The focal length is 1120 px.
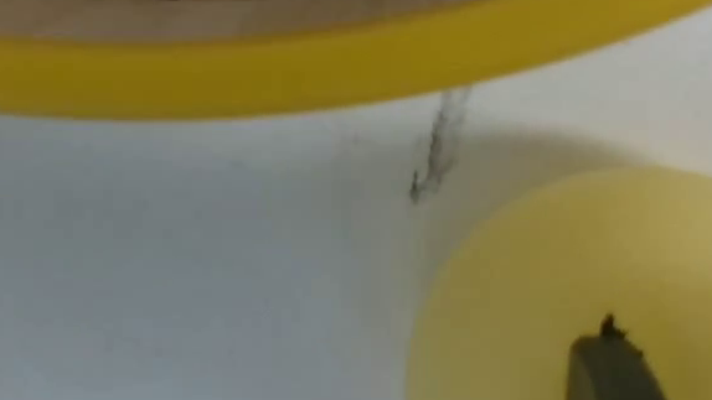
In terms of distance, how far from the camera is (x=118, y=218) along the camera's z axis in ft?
0.523

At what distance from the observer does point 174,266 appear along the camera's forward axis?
0.161 metres

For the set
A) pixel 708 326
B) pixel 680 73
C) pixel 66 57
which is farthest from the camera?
pixel 680 73

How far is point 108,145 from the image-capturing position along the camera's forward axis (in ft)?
0.512

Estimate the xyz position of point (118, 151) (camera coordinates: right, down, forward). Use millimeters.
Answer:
(-33, -7, 156)

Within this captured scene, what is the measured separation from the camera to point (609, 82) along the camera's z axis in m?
0.150

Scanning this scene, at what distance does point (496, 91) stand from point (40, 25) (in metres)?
0.070

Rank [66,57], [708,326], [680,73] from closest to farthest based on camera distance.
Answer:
[66,57] < [708,326] < [680,73]

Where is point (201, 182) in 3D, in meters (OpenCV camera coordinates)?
(-0.022, -0.002, 0.157)

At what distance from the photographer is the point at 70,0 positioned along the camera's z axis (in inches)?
4.59

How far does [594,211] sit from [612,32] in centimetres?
5.3

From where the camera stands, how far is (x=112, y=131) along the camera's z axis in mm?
155

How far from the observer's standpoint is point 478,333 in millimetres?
139

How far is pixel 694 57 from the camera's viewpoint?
0.487 ft

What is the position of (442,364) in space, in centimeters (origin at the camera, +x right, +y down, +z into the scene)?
(1.1, 2.1, 14.4)

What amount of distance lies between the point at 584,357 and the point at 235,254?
6.6cm

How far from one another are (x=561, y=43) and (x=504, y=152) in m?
0.070

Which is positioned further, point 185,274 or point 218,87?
point 185,274

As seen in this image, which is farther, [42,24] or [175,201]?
[175,201]

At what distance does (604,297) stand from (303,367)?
0.171ft

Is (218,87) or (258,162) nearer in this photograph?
(218,87)

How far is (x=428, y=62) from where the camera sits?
0.277 feet
